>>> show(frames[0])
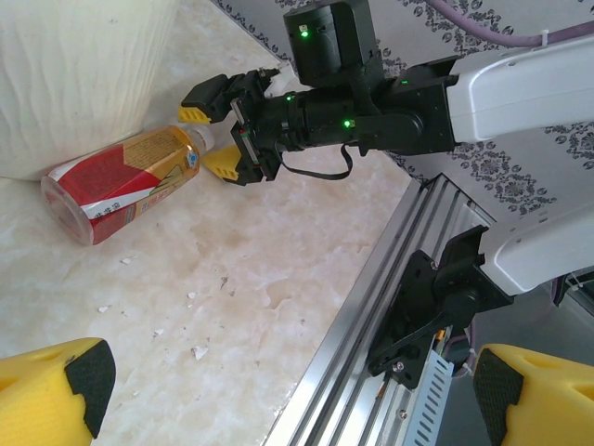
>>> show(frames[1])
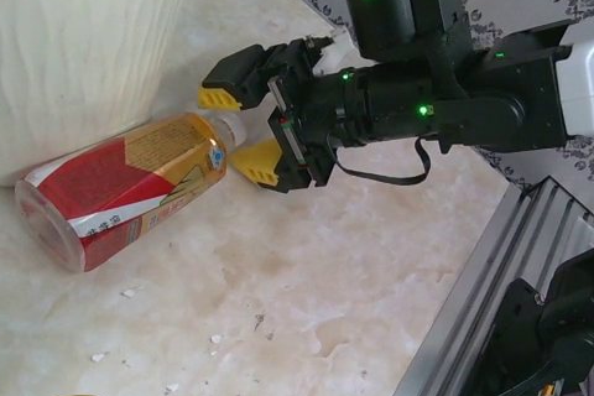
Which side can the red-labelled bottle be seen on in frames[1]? left
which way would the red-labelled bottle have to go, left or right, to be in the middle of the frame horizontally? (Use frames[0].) right
